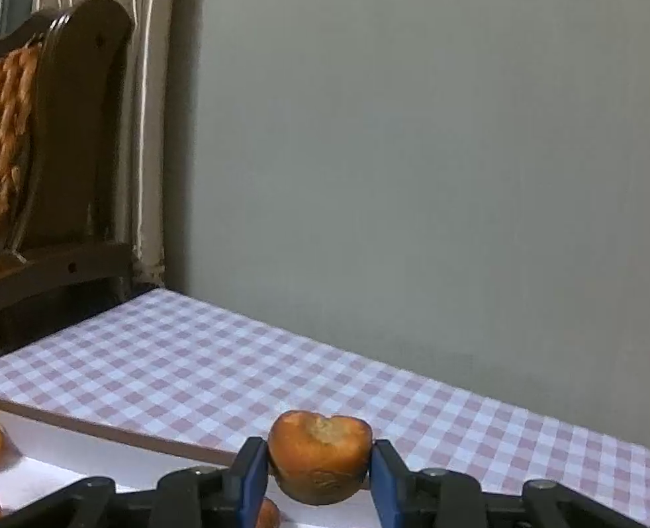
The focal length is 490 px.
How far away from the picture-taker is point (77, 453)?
276 mm

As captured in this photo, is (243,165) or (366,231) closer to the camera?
(366,231)

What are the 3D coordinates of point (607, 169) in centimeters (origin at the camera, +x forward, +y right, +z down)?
(38.5, 25.0, -9.2)

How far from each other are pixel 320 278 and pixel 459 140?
223 millimetres

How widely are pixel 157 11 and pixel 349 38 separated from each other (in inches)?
10.58

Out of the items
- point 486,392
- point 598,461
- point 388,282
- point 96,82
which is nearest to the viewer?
point 598,461

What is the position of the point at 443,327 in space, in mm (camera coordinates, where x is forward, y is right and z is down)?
(498, 122, 64)

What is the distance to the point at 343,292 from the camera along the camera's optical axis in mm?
557

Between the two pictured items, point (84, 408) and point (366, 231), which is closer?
point (84, 408)

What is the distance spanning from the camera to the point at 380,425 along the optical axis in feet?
1.267

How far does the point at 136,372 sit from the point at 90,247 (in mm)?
221

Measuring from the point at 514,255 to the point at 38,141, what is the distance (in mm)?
564

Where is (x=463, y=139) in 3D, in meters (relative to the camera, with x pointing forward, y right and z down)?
(0.453, 0.132, -0.122)

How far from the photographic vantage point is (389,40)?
0.473 metres

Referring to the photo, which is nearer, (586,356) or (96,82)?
(586,356)

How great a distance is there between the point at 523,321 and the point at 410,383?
5.01 inches

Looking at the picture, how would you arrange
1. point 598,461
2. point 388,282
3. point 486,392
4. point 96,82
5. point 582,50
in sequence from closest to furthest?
point 598,461, point 582,50, point 486,392, point 388,282, point 96,82

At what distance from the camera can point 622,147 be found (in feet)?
1.227

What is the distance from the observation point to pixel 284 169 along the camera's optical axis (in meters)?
0.569

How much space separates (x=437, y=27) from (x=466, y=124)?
105mm

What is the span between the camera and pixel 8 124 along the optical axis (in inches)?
21.30

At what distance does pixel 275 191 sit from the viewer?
58.1cm

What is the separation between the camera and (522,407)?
1.515 feet
